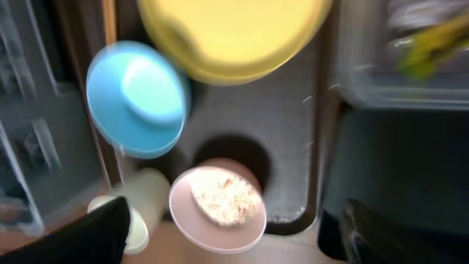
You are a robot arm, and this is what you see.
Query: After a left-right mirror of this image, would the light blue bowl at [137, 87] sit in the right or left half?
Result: right
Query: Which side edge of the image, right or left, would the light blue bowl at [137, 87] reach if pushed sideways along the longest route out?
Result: right
